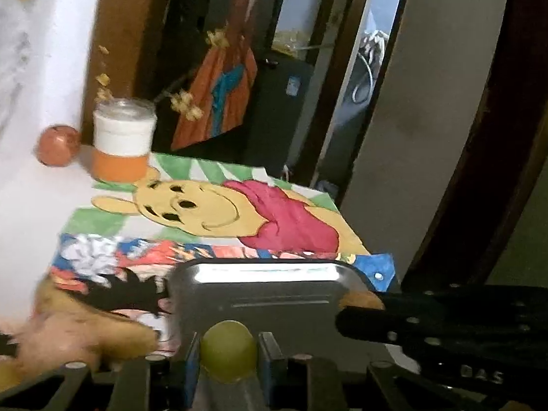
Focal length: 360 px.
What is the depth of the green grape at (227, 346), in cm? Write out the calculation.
Actual size ≈ 2.7 cm
Endpoints: (226, 320), (229, 383)
Size in pixels = √((229 − 226)² + (383 − 320)²) = 63 px
Depth = focal length × actual size / size in pixels = 360 × 2.7 / 63 = 15.4 cm
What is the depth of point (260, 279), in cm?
35.7
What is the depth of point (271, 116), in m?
1.804
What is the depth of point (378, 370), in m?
0.089
